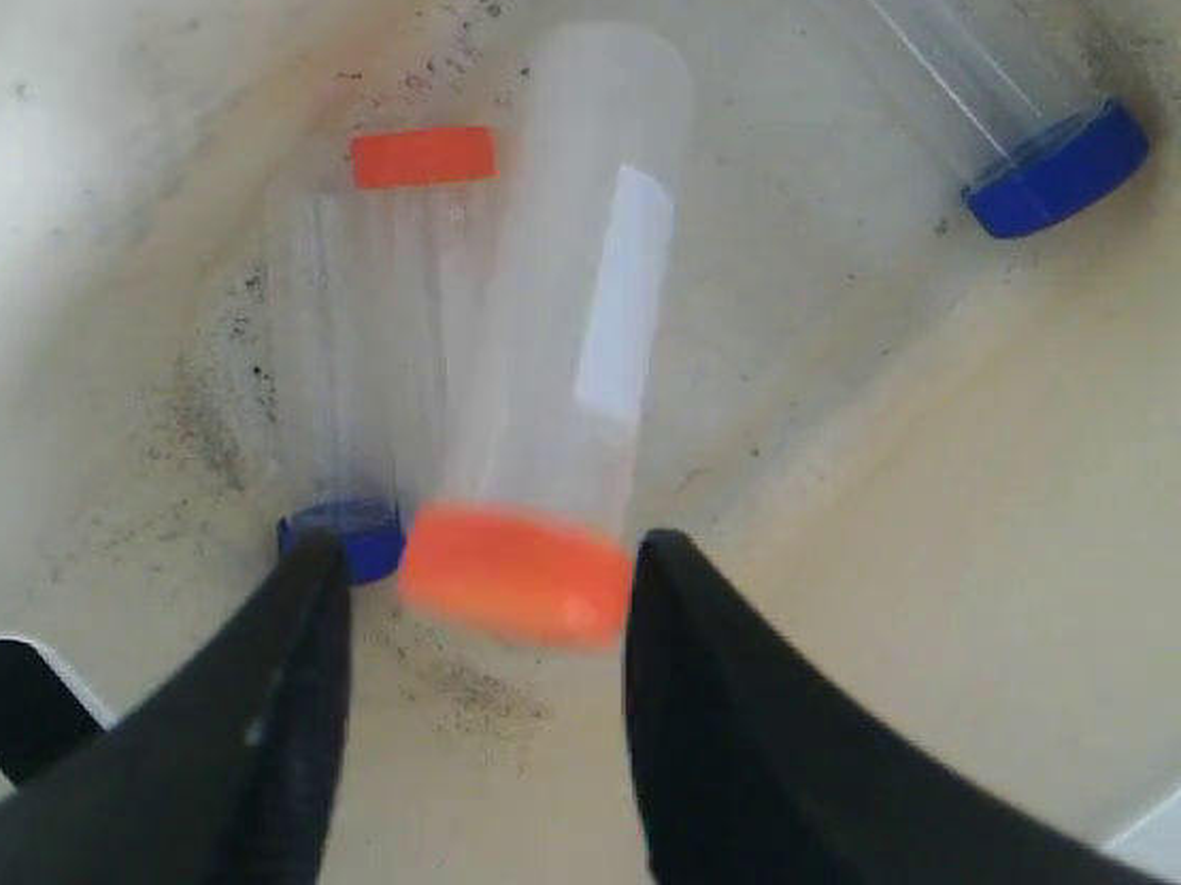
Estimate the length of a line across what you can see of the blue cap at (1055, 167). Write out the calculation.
True size: about 1.9 cm
Edges: (1036, 139), (1082, 208)
Size in the image = sqrt((1082 - 1036)^2 + (208 - 139)^2) = 83 px
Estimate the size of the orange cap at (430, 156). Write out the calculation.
True size: about 3.6 cm
Edges: (354, 164), (492, 150)
Size in the image = sqrt((492 - 354)^2 + (164 - 150)^2) = 139 px
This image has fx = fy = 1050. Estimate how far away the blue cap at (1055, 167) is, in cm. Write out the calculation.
Depth = focal length * true size / size in the image = 1050 * 1.9 / 83 = 24.0 cm
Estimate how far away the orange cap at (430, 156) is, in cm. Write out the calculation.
Depth = focal length * true size / size in the image = 1050 * 3.6 / 139 = 27.2 cm
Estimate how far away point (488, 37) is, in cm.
26.2
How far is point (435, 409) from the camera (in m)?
0.283
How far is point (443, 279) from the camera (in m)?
0.276
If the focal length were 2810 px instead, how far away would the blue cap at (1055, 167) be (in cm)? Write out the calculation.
Depth = focal length * true size / size in the image = 2810 * 1.9 / 83 = 64.3 cm
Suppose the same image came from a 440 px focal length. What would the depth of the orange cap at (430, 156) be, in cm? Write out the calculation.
Depth = focal length * true size / size in the image = 440 * 3.6 / 139 = 11.4 cm
